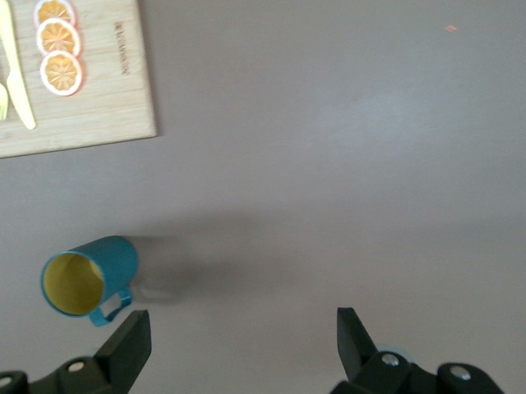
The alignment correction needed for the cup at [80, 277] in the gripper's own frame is 9.6 inches left and 3.2 inches down.
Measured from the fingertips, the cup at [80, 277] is 14.8 inches away.
